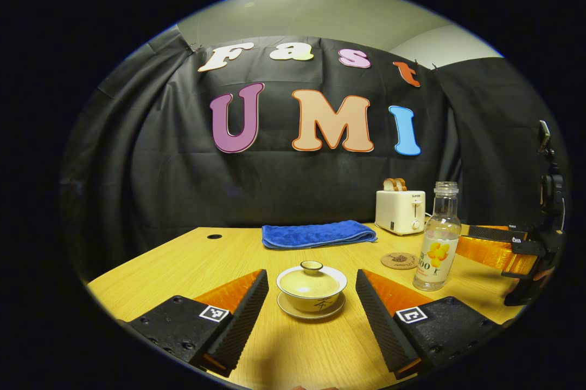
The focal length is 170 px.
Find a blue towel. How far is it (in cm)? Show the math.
Position in the image: (284, 237)
Edges: (262, 238), (374, 231)
Size in the image = sqrt((374 - 262)**2 + (238 - 231)**2) = 112 px
True size ~ 32.8 cm
Depth = focal length * true size / size in the image = 170 * 32.8 / 112 = 49.8 cm
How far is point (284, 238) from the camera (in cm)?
47.9
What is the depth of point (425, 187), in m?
0.69
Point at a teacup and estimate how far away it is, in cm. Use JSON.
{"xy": [310, 283], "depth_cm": 17.3}
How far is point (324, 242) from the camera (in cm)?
46.1
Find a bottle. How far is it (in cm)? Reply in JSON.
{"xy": [443, 225], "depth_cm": 18.7}
